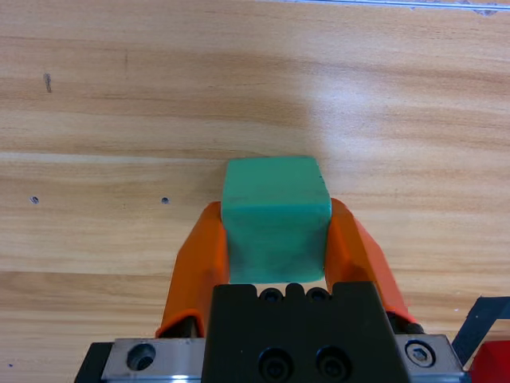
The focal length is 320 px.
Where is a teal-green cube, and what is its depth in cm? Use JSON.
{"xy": [276, 201], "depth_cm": 11.4}
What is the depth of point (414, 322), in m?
0.09
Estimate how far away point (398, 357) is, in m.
0.06
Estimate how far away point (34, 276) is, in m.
0.19
